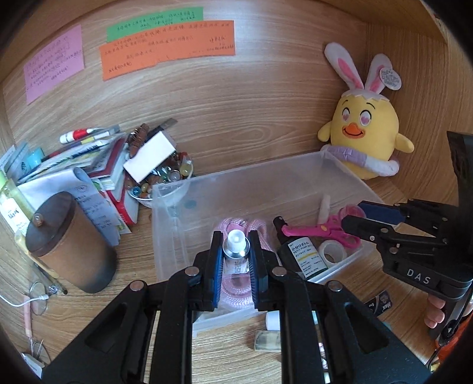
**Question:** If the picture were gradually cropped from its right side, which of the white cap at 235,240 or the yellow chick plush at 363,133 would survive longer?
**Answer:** the white cap

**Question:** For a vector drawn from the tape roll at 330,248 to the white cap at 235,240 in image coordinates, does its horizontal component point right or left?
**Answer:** left

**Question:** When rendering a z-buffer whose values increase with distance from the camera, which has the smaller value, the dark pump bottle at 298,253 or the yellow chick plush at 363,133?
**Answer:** the dark pump bottle

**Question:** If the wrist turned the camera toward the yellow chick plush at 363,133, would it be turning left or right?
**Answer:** right

